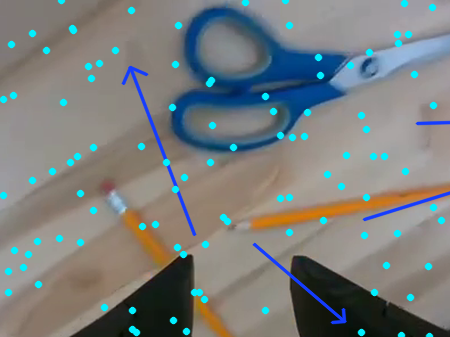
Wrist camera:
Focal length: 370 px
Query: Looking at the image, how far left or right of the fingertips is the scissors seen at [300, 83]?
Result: Right: 3.1 cm.
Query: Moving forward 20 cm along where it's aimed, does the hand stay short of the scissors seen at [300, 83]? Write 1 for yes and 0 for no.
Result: 0
